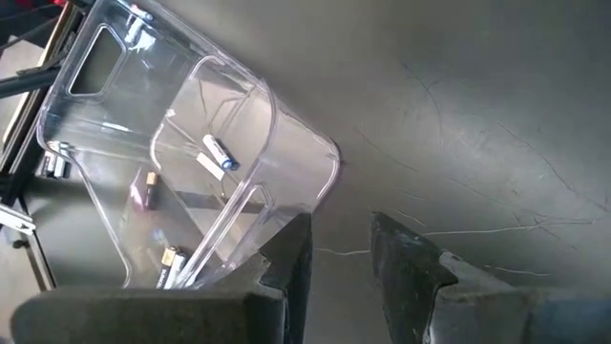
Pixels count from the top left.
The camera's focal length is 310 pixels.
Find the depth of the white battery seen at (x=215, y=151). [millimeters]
As far as I can tell, the white battery seen at (x=215, y=151) is 301 mm from the camera.
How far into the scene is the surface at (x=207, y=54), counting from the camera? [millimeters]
The depth of the surface at (x=207, y=54) is 347 mm.
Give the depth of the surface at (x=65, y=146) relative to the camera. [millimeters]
The camera is separated from the surface at (x=65, y=146) by 292 mm.
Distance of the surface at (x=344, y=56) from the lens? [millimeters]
The surface at (x=344, y=56) appears at a camera distance of 262 mm.
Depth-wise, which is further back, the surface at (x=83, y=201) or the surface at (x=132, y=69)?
Looking at the surface at (x=83, y=201) and the surface at (x=132, y=69), the one further back is the surface at (x=83, y=201).
